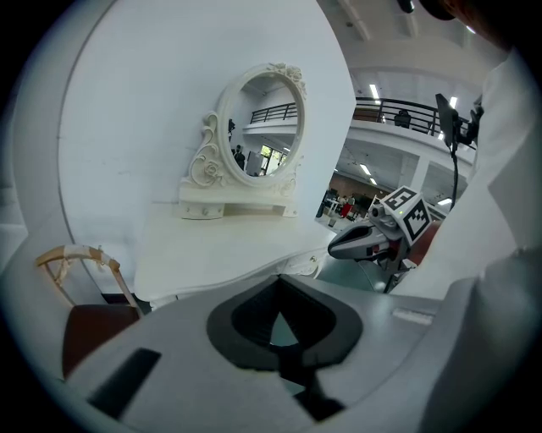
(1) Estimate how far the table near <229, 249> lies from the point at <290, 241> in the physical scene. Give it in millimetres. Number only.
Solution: 289
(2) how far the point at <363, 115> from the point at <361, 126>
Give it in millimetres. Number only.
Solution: 605
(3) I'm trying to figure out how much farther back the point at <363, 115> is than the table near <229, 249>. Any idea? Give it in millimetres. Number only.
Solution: 2056
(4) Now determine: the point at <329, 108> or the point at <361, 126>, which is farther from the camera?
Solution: point at <361, 126>
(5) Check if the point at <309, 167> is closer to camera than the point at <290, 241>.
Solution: No
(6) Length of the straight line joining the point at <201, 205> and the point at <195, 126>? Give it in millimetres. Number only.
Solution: 351
